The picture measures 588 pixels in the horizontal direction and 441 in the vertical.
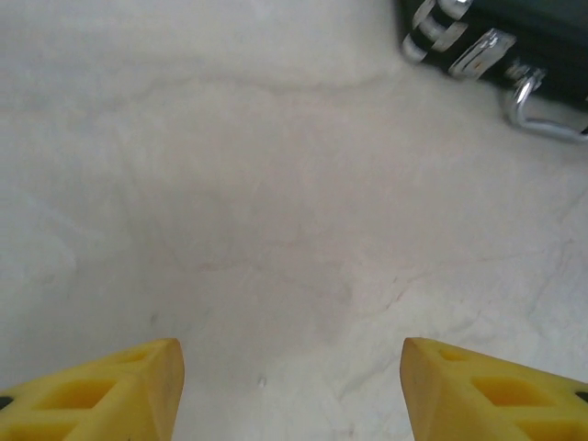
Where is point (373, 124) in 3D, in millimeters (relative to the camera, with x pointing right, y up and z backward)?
(60, 69, -257)

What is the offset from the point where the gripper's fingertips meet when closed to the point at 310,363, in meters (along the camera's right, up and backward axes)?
(0.011, -0.039, -0.096)

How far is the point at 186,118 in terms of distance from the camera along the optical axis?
0.211 metres

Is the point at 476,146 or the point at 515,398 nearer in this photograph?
the point at 515,398

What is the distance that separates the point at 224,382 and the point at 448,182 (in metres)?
0.203

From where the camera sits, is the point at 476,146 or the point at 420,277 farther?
the point at 476,146

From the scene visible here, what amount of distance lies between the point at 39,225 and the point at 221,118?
0.112 metres

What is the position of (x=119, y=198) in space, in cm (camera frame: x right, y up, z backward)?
(-8.7, 1.2, -18.4)

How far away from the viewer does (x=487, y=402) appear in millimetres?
61

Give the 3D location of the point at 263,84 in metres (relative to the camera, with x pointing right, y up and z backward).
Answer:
(-0.017, 0.091, -0.237)

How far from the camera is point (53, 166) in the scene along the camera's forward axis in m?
0.179

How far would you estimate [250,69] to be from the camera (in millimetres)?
237

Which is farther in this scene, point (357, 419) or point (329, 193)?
point (329, 193)

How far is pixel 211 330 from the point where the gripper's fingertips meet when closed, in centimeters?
9.6

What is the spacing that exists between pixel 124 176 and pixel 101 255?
0.141 ft

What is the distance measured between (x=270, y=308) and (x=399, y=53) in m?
0.229

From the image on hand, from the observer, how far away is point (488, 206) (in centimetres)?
26.8

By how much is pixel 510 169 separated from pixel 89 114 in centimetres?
30.3

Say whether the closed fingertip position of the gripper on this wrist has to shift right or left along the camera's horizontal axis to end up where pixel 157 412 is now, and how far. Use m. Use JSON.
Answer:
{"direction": "left", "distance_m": 0.029}

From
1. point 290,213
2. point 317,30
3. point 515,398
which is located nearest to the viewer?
point 515,398

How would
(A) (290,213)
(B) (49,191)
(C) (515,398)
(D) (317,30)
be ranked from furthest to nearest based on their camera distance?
(D) (317,30) > (A) (290,213) > (B) (49,191) > (C) (515,398)

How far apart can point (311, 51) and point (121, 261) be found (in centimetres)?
19.3

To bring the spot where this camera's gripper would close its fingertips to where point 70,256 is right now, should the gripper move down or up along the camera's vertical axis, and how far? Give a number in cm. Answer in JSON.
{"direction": "up", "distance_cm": 1.9}

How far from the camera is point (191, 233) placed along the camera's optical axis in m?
0.190

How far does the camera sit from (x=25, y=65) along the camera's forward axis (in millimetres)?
190

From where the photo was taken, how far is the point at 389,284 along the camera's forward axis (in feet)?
0.718

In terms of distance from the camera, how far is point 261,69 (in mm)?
240
